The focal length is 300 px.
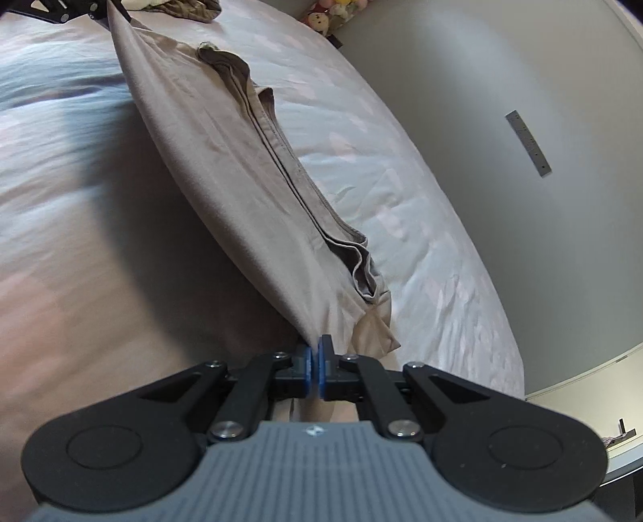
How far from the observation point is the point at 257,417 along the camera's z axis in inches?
2.44

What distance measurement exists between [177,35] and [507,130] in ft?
6.00

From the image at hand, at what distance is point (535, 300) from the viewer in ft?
5.28

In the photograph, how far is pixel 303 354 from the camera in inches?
4.32

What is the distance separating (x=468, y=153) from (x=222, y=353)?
1882 millimetres

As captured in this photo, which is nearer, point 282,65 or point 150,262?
point 150,262

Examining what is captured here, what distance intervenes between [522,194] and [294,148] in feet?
5.67

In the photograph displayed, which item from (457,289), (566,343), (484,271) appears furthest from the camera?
(566,343)

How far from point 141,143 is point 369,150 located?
484 millimetres

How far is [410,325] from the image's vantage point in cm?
40.0

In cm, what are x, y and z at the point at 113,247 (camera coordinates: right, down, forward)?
(-13.2, -1.5, 16.4)

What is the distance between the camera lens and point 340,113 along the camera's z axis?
22.46 inches

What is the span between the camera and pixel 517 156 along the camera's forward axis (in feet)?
4.69

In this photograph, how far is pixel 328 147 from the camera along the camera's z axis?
451 millimetres

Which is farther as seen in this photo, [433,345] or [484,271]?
[484,271]

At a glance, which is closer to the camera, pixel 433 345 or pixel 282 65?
pixel 433 345

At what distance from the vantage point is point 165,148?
136mm

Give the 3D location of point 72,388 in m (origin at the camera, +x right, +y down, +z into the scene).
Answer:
(-0.132, 0.064, 0.114)

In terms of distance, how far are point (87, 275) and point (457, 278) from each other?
2.358ft

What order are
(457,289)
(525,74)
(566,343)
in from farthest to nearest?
(566,343) > (525,74) > (457,289)

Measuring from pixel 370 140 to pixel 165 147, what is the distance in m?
0.58

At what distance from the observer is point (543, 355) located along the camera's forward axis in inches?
65.23

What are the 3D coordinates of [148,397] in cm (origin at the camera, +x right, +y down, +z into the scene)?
(-4.5, 3.4, 6.7)
